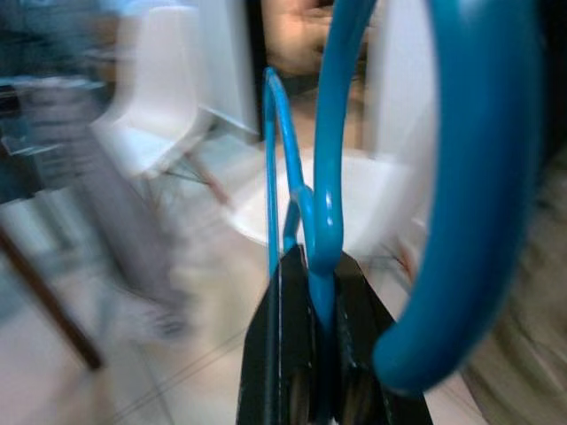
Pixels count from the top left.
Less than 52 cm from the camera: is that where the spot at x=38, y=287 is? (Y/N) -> N
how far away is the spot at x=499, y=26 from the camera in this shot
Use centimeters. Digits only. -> 4.4
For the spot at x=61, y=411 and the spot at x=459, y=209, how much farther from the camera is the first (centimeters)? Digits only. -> 85.8
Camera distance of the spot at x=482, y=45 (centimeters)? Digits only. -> 4.4
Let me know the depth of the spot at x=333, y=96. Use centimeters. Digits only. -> 8.0
